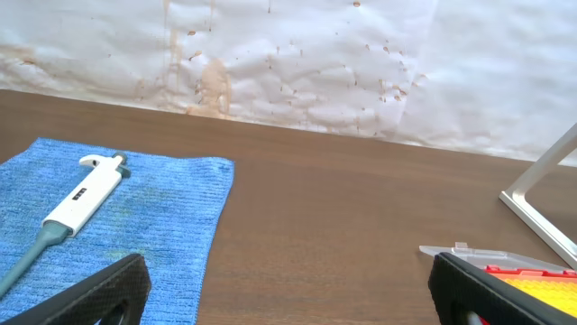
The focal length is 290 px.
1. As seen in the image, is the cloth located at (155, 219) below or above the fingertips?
Above
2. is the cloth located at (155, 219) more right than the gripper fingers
No
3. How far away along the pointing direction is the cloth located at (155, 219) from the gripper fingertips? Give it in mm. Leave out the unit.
190
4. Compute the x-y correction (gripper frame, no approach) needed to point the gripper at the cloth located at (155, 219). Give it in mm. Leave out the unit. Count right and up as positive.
[-159, -134]
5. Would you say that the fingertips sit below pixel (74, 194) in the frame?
Yes
